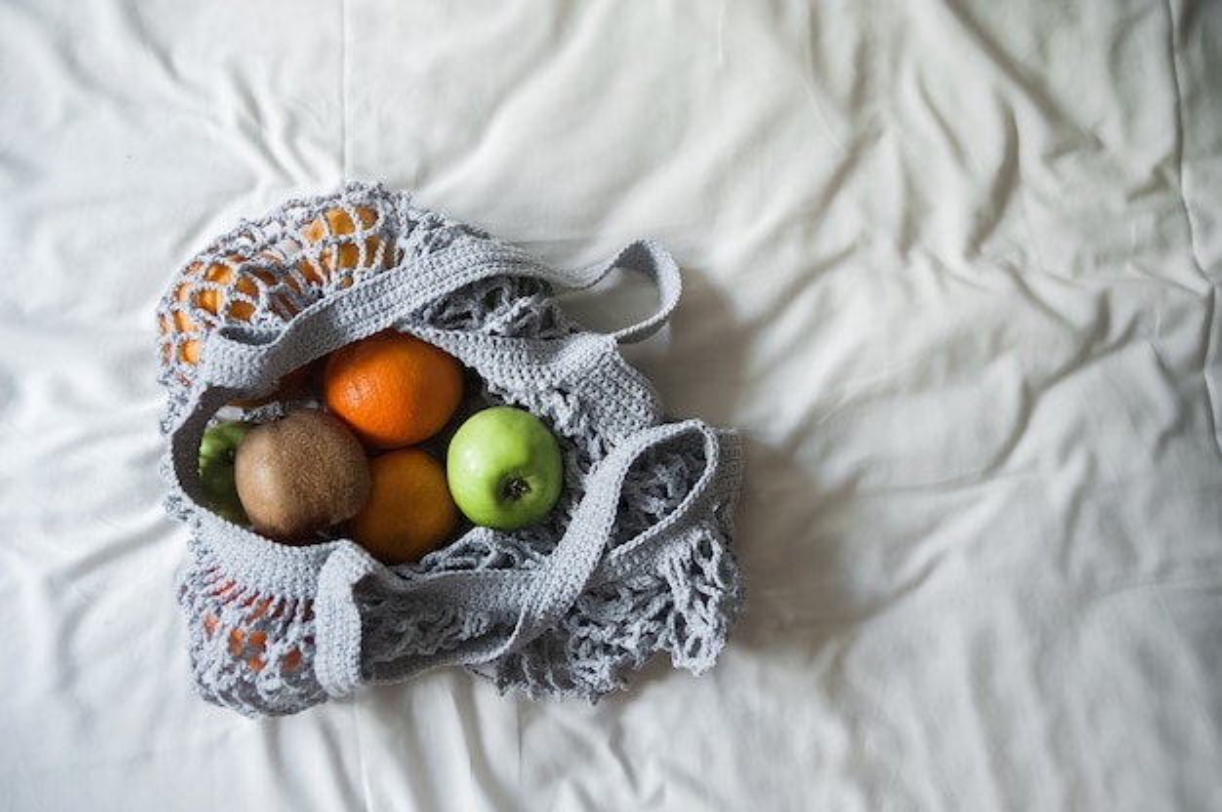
> Need depth of the crocheted net bag at x=481, y=582 from the camera.
A) 715 millimetres
B) 376 millimetres
A
> Please tell me the depth of the green apple at x=504, y=469 as seen from the camera.
A) 1257 millimetres
B) 2248 millimetres
C) 393 millimetres
D) 702 millimetres
D
> How far does the camera sit from the kiwi fruit at x=301, y=475?
A) 156 millimetres
B) 1412 millimetres
C) 678 millimetres
D) 326 millimetres
C
> depth from camera for the bag handle at x=510, y=584
A) 720 millimetres
B) 1069 millimetres
A
> Need depth of the orange fruit at x=393, y=389 from the camera.
A) 344 millimetres
B) 706 millimetres
B
> Identify whichever of the point at x=211, y=680 and the point at x=1070, y=391 lies farther from the camera.
A) the point at x=1070, y=391
B) the point at x=211, y=680
A
> If you measured straight from the crocheted net bag at x=481, y=582 to the orange fruit at x=393, y=389 with a ruler, what would you get?
A) 110 millimetres
B) 210 millimetres
A
